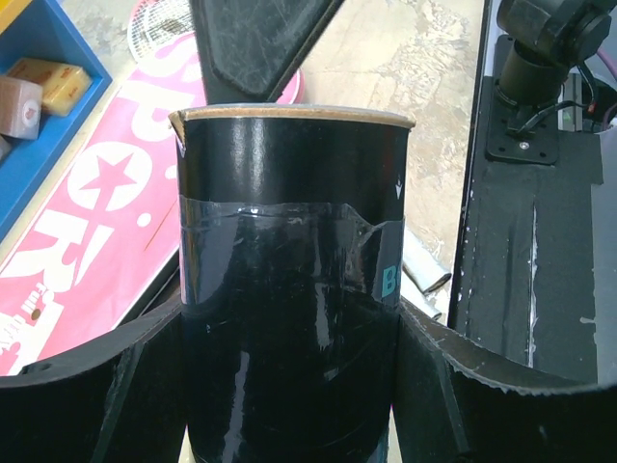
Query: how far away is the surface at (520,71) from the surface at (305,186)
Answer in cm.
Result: 40.6 cm
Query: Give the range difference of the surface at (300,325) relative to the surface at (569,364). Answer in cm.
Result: -21.3 cm
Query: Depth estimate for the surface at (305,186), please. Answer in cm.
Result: 8.1 cm
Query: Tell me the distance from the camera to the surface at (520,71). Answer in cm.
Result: 38.6 cm
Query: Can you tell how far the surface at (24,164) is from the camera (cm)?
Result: 46.7 cm
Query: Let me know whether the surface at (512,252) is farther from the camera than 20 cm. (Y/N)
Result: Y
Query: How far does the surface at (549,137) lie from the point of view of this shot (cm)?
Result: 39.7 cm
